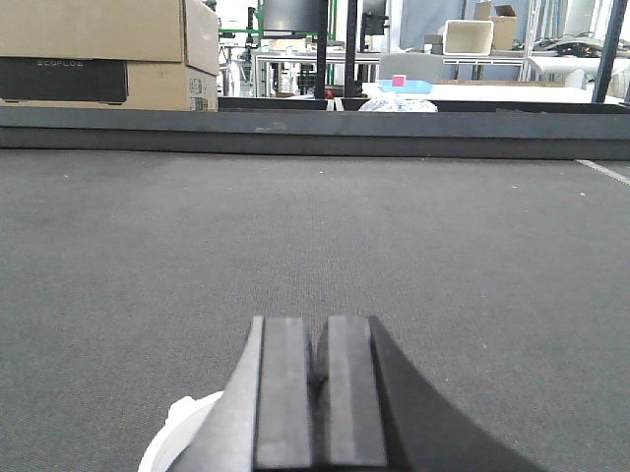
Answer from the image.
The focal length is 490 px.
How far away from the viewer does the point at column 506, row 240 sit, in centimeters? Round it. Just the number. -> 58
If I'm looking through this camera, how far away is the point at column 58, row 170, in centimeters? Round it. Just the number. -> 80
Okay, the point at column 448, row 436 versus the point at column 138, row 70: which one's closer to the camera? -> point at column 448, row 436
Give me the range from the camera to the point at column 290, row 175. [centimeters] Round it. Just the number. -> 81
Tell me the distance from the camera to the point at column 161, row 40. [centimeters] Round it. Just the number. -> 88
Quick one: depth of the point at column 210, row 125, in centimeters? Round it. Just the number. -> 90
